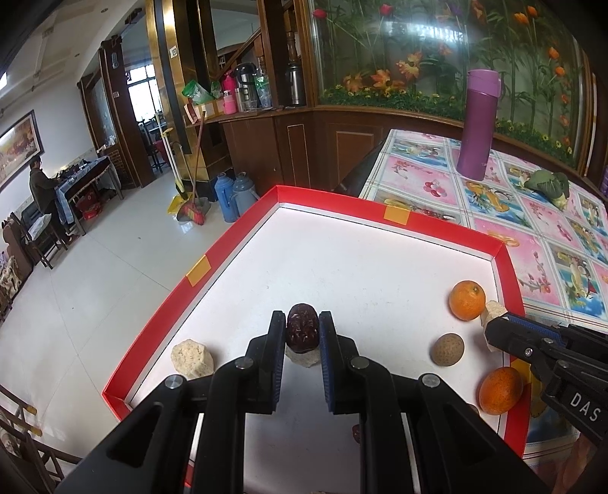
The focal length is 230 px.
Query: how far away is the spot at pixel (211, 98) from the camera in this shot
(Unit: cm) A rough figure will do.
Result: about 139 centimeters
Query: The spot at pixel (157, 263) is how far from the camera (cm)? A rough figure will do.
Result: about 146 centimeters
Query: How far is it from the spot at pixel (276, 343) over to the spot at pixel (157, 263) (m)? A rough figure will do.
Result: about 1.71 meters
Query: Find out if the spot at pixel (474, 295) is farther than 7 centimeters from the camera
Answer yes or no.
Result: yes
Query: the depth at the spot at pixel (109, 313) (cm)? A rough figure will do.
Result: about 115 centimeters
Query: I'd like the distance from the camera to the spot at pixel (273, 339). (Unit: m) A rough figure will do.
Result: about 0.09 meters
